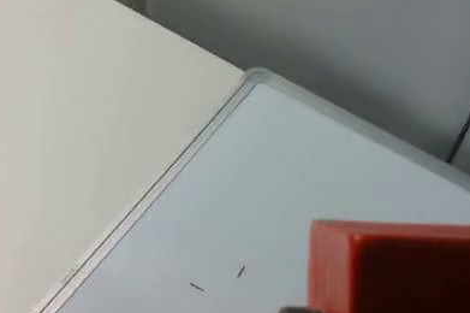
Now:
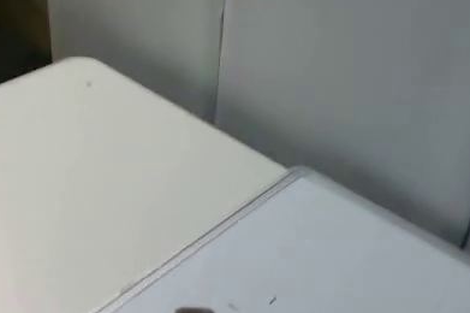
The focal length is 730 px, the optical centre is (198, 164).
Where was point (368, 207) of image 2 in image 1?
[341, 115]
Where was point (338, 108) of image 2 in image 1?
out of view
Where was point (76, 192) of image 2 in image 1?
out of view
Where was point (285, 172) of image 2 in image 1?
[240, 79]
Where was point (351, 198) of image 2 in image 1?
[320, 104]
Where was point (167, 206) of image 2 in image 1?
[104, 150]
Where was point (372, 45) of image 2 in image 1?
out of view
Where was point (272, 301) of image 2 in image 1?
[242, 271]
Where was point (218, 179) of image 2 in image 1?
[160, 99]
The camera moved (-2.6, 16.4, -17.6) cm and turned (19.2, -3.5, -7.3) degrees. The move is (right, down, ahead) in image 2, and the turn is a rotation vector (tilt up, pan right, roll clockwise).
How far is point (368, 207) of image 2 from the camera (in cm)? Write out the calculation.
Same point in image 1: (341, 115)
Lens distortion: small
With the camera's turn undone = (341, 115) rotated by (-19.2, 3.5, 7.3) degrees = (384, 388)
Shift in y = 388 - 207 = 181 px
Pixels from centre = 388 - 164 = 224 px
Depth = (focal length * move down - pixels from centre * move ahead) / shift = (730 * 16.4 - 224 * (-17.6)) / 181 = (11972 - (-3942.4)) / 181 = 15914.4 / 181 = 87.9 cm
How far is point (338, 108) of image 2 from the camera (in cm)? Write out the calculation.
Same point in image 1: out of view, so can't triangulate
Depth by eye: about 90.2 cm
